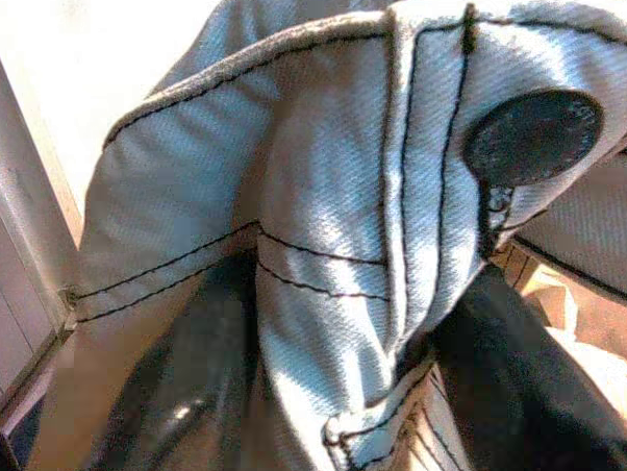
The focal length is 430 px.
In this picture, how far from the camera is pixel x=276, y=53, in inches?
About 3 inches
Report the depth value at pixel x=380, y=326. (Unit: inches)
About 3 inches
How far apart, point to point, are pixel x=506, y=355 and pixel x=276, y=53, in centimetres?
About 6 centimetres
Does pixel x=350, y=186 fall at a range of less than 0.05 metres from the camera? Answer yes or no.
No
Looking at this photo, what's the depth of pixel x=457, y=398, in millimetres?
About 71 millimetres
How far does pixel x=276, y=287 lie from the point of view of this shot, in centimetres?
About 7 centimetres
